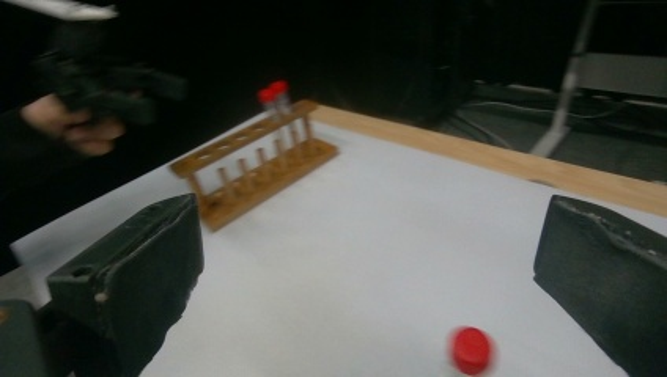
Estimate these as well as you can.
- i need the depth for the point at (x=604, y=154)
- 1467 mm.
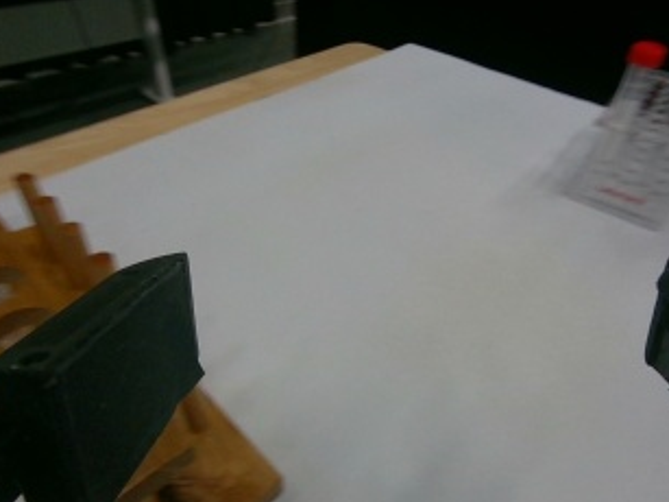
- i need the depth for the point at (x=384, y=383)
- 254 mm.
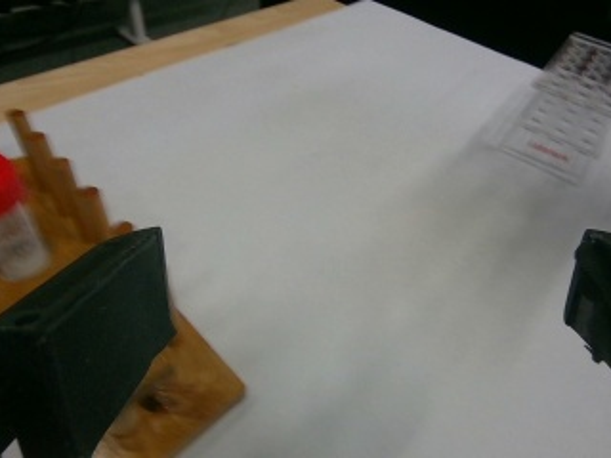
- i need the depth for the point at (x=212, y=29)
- 563 mm.
